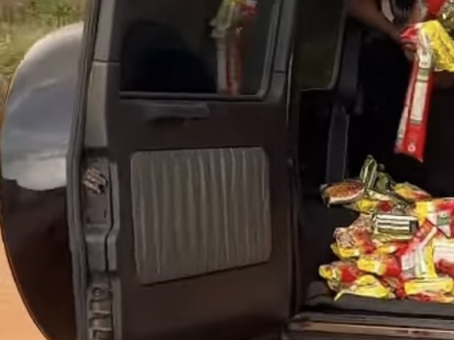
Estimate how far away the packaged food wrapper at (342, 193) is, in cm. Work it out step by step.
Edges: (322, 198), (364, 187)
True size ≈ 15.1 cm
Size in the image = sqrt((364 - 322)^2 + (198 - 187)^2) = 43 px
Focal length ≈ 1370 px
Distance from the camera = focal length * true size / size in the image = 1370 * 15.1 / 43 = 481.1 cm
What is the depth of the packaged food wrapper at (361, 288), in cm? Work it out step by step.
Edges: (335, 294), (395, 294)
True size ≈ 18.8 cm
Size in the image = 395 - 335 = 60 px
Distance from the camera = focal length * true size / size in the image = 1370 * 18.8 / 60 = 429.3 cm
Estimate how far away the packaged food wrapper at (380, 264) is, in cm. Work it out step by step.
Edges: (356, 264), (400, 266)
True size ≈ 14.4 cm
Size in the image = sqrt((400 - 356)^2 + (266 - 264)^2) = 44 px
Distance from the camera = focal length * true size / size in the image = 1370 * 14.4 / 44 = 448.4 cm
